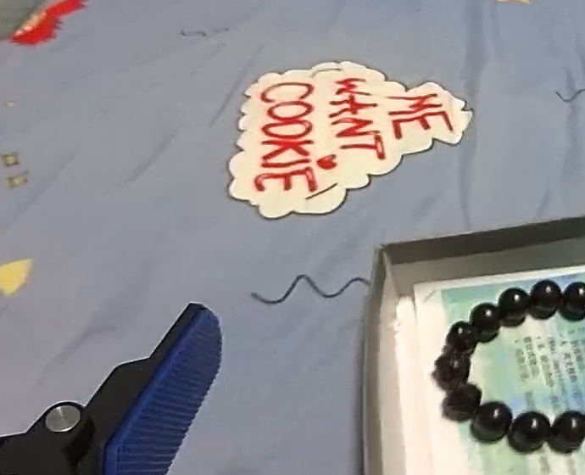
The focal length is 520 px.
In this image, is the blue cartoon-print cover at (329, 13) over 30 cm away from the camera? Yes.
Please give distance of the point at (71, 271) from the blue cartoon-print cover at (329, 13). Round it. About 32 cm.
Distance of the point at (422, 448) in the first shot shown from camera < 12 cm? No.
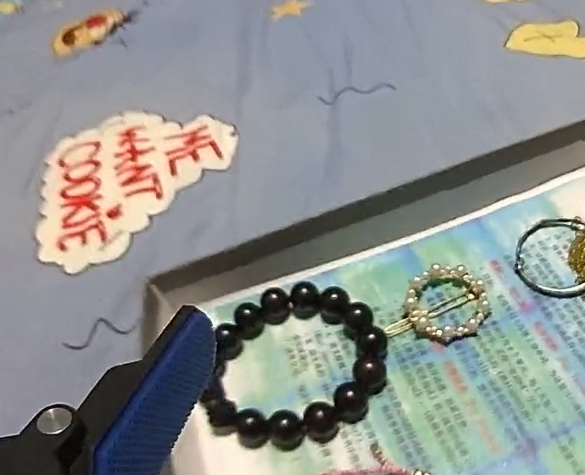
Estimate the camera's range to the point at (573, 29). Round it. About 39 cm.
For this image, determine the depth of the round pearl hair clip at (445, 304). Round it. About 24 cm.
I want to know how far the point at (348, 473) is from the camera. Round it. About 20 cm.
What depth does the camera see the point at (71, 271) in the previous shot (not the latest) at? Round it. About 28 cm.
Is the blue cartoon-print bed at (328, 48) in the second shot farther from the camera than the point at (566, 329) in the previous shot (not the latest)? Yes.
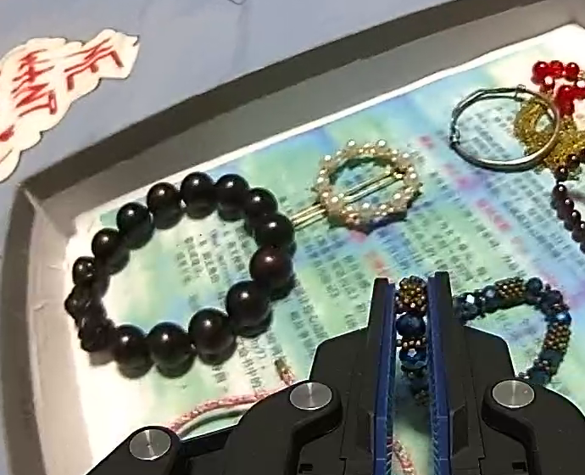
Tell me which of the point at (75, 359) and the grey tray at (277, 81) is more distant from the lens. The grey tray at (277, 81).
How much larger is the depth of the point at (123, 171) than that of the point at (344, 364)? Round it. About 11 cm.
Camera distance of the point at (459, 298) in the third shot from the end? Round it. About 22 cm.
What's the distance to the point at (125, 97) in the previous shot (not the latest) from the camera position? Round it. About 43 cm.
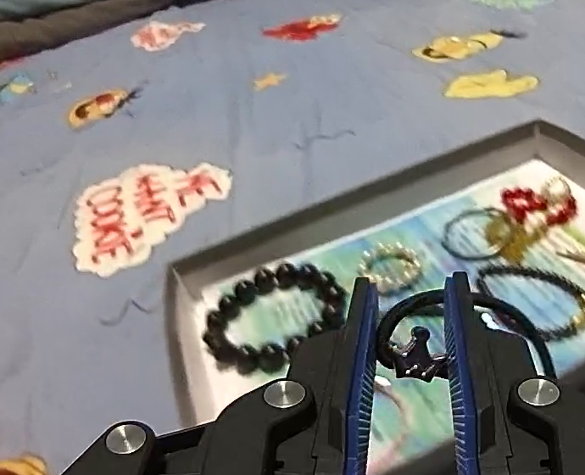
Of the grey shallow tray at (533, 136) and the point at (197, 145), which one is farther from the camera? The point at (197, 145).
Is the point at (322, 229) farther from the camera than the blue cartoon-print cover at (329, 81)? No.
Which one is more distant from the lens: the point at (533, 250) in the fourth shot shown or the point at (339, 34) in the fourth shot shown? The point at (339, 34) in the fourth shot shown.
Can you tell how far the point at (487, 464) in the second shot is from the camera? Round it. About 18 cm.
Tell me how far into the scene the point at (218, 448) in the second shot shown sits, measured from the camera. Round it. About 21 cm.
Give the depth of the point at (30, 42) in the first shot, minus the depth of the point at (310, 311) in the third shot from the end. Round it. 23 cm.
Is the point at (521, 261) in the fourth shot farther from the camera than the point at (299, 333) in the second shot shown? Yes.
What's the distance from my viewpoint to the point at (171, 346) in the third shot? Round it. About 16 cm.
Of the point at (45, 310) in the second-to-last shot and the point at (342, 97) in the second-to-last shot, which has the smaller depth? The point at (45, 310) in the second-to-last shot.
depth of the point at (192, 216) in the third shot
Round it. About 21 cm.
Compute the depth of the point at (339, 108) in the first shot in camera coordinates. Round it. About 34 cm.
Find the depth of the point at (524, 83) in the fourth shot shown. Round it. About 48 cm.
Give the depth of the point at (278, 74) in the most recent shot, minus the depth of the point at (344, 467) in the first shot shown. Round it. 46 cm.
